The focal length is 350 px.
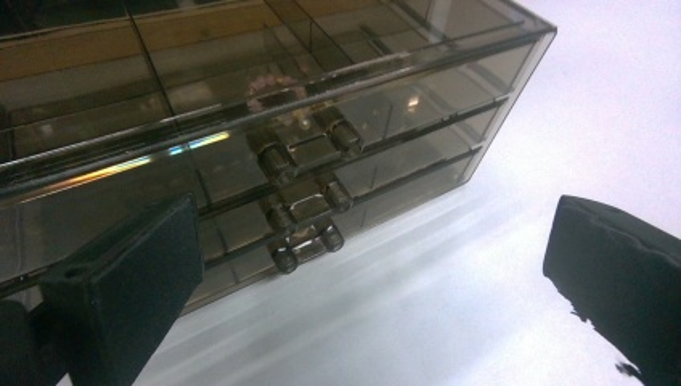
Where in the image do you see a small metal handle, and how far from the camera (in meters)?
(304, 148), 0.120 meters

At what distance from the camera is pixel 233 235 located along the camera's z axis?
0.137 meters

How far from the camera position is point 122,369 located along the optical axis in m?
0.061

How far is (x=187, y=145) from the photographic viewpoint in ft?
0.306

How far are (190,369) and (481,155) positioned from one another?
0.188 meters

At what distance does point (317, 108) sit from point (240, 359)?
0.118m

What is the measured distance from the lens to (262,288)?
0.176 meters

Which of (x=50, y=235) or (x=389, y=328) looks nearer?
(x=50, y=235)

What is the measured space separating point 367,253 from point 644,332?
13.6 centimetres

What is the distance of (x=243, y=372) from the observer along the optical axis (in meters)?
0.153

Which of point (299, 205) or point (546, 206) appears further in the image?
point (546, 206)

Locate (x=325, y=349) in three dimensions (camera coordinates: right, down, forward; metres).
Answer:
(-0.007, 0.073, 0.162)

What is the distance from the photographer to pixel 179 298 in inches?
3.07

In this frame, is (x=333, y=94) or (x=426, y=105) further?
(x=426, y=105)

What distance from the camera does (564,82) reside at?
30.7 cm

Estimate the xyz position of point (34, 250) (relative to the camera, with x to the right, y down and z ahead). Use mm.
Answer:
(-83, 15, 94)

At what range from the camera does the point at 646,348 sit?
6.2 centimetres

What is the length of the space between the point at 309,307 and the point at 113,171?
0.113 meters
